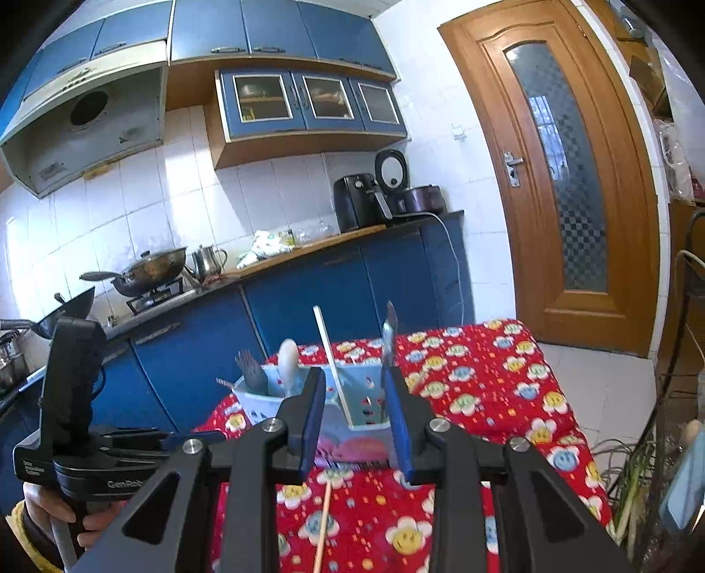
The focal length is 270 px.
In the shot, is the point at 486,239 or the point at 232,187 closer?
the point at 232,187

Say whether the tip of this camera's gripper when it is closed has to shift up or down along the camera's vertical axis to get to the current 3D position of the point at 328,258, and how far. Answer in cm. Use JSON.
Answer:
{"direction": "up", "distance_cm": 20.2}

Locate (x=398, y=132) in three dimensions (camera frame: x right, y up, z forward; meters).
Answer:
(0.272, 1.038, 1.362)

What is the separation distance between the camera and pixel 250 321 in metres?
0.78

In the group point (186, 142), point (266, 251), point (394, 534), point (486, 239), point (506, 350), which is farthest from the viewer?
point (486, 239)

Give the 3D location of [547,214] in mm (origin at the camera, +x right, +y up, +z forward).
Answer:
(935, 441, 1003)

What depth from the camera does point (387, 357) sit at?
0.866ft

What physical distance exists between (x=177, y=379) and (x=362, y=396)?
0.63 metres

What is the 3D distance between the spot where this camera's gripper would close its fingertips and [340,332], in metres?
0.85

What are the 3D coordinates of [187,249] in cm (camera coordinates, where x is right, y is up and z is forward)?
(-75.8, 25.9, 104.8)

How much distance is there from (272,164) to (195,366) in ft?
3.57

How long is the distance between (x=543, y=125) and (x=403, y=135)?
845mm

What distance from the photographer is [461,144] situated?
3.972ft

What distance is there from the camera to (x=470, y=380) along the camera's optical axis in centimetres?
35.7

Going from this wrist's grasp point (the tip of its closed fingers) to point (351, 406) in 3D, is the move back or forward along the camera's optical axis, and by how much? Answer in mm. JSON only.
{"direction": "forward", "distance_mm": 182}

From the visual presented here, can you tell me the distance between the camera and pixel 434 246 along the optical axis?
1.28 m

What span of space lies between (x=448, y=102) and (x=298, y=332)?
56.42 inches

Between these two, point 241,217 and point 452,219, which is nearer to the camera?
point 241,217

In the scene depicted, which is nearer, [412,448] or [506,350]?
[412,448]

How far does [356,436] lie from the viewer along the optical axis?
0.25m

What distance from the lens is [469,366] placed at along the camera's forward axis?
1.290 ft

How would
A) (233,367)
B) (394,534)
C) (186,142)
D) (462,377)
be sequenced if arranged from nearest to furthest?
(394,534), (462,377), (233,367), (186,142)

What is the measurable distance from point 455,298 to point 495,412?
1.23 meters

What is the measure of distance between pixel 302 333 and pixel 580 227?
1315mm

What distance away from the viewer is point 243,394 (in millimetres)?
279

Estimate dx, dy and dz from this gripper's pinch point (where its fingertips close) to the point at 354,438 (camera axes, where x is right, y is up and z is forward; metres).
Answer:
(-0.001, -0.096, 0.118)

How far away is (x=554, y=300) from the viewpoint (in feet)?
3.70
